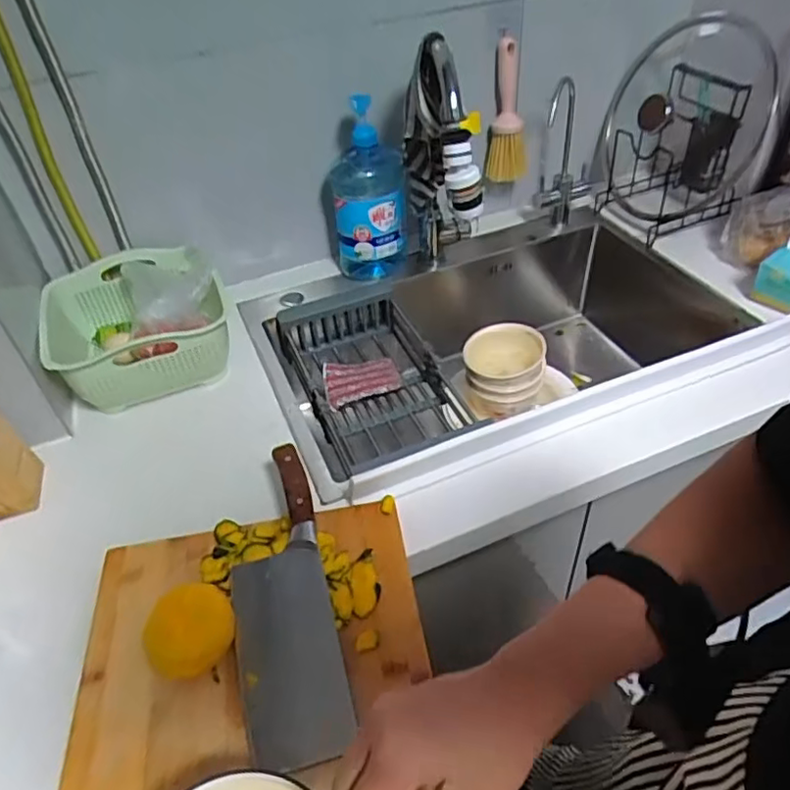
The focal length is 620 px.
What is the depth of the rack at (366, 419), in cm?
94.4
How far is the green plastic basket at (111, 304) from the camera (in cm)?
84.9
